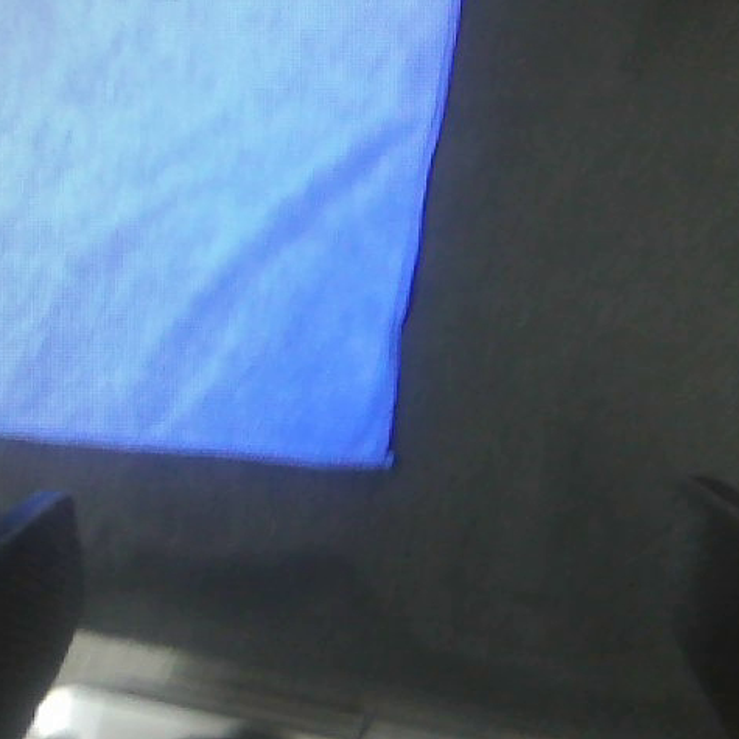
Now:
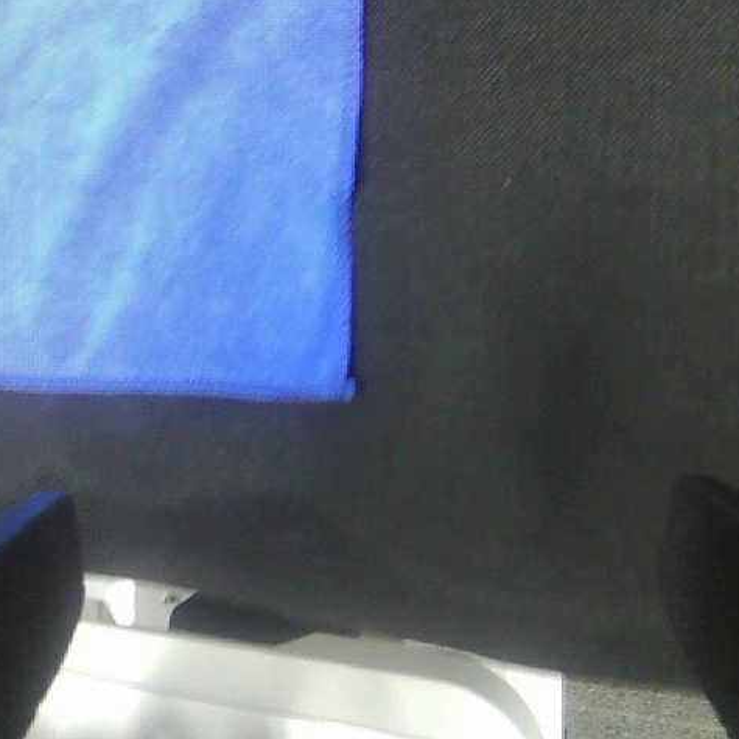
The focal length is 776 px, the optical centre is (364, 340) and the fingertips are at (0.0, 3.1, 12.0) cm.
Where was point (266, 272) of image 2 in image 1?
[329, 370]
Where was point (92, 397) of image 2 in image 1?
[167, 457]
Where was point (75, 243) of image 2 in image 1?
[177, 339]
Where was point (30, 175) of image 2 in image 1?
[150, 288]
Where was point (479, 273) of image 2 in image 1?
[497, 385]
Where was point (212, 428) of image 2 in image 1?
[265, 490]
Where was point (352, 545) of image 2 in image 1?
[375, 600]
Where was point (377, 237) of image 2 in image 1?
[419, 352]
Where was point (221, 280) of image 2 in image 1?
[291, 373]
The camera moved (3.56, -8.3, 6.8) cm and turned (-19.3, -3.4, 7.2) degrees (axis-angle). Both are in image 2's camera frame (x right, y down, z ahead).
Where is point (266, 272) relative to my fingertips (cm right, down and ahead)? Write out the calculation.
Match in image 1: (329, 370)
Lens distortion: small
Corrected for the turn = (329, 370) rotated by (19.3, 3.4, -7.2) degrees = (362, 104)
Parallax in y = 104 - 272 = -168 px
Pixels from centre = 104 - 340 = -236 px
Depth = (focal length * move down - pixels from centre * move ahead) / parallax = (776 * (-8.3) - (-236) * 6.8) / (-168) = (-6440.8 - (-1604.8)) / (-168) = -4836 / (-168) = 28.8 cm
Right of the camera = (x - centre x) * depth / focal length = (266 - 364) * 28.8 / 776 = -3.6 cm
Down from the camera = (y - centre y) * depth / focal length = (272 - 340) * 28.8 / 776 = -2.5 cm
Offset = (right, down, depth) - fingertips = (-3.6, -2.5, 28.8) - (0.0, 3.1, 12.0) = (-3.6, -5.6, 16.8) cm
Between the fingers? no
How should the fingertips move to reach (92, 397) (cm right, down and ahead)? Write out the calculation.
Match in image 1: (167, 457)
Lens distortion: small
Corrected for the turn = (167, 457) rotated by (19.3, 3.4, -7.2) degrees = (215, 215)
Parallax in y = 215 - 397 = -182 px
Pixels from centre = 215 - 340 = -125 px
Depth = (focal length * move down - pixels from centre * move ahead) / parallax = (776 * (-8.3) - (-125) * 6.8) / (-182) = (-6440.8 - (-850)) / (-182) = -5590.8 / (-182) = 30.7 cm
Right of the camera = (x - centre x) * depth / focal length = (92 - 364) * 30.7 / 776 = -10.8 cm
Down from the camera = (y - centre y) * depth / focal length = (397 - 340) * 30.7 / 776 = 2.3 cm
Offset = (right, down, depth) - fingertips = (-10.8, 2.3, 30.7) - (0.0, 3.1, 12.0) = (-10.8, -0.8, 18.7) cm
Between the fingers? no
